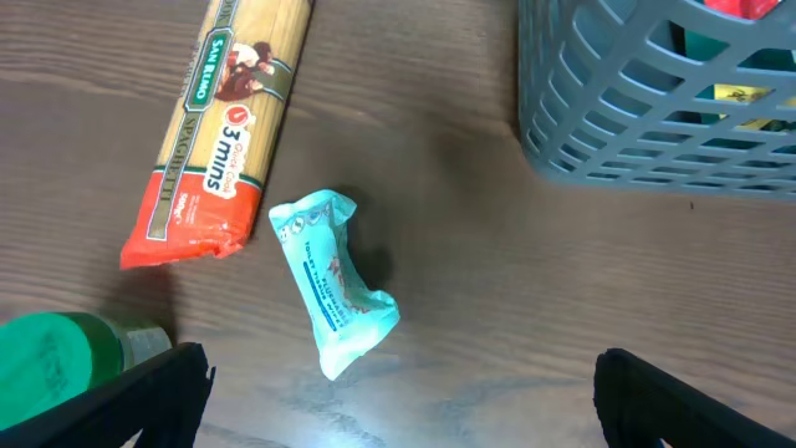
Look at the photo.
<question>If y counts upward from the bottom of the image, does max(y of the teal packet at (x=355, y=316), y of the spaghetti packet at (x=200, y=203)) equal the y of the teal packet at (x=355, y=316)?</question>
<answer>no</answer>
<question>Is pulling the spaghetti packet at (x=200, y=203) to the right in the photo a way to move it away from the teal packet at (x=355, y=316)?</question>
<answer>no</answer>
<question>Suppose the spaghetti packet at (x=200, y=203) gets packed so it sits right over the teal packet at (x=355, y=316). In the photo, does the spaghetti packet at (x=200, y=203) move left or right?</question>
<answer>right</answer>
